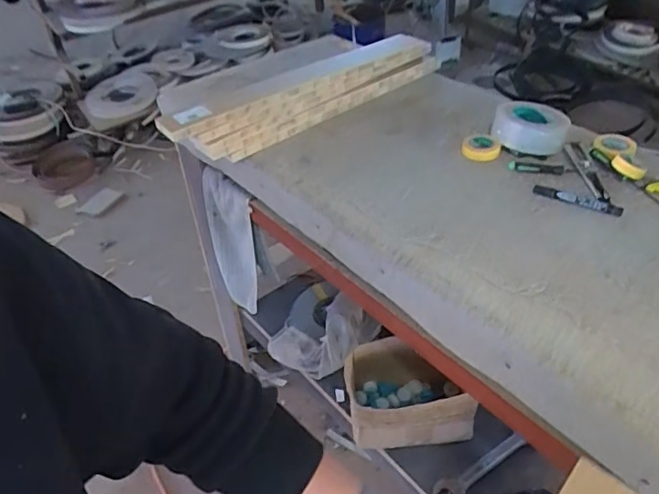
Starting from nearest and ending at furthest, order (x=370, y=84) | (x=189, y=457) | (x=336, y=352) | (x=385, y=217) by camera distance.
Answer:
(x=189, y=457) < (x=385, y=217) < (x=370, y=84) < (x=336, y=352)

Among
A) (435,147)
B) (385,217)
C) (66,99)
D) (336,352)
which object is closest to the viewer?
(385,217)

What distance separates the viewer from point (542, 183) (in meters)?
0.882

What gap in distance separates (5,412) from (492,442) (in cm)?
114.6

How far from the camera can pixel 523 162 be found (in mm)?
917

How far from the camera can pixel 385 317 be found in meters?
0.939

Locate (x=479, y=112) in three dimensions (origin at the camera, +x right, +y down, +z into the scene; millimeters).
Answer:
(276, -249, 1009)

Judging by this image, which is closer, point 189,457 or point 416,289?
point 189,457

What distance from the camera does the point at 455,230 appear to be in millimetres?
795

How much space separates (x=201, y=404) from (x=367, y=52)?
82.1 centimetres

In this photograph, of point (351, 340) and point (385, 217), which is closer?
point (385, 217)

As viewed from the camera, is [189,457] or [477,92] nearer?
[189,457]

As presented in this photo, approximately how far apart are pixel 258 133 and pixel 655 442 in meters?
0.739

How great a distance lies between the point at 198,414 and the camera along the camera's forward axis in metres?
0.420

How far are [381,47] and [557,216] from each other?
477 mm

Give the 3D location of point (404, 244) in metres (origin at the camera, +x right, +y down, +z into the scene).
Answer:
(0.107, -0.003, 0.785)

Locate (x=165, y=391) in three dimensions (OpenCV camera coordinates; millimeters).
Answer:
(-117, 103, 390)

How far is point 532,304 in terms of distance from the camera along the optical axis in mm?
692

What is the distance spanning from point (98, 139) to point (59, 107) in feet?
0.915

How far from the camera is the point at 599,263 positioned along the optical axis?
0.733 meters

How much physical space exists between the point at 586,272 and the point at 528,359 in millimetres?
157

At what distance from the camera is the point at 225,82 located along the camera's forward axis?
1.096m

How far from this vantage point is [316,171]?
88.6 centimetres
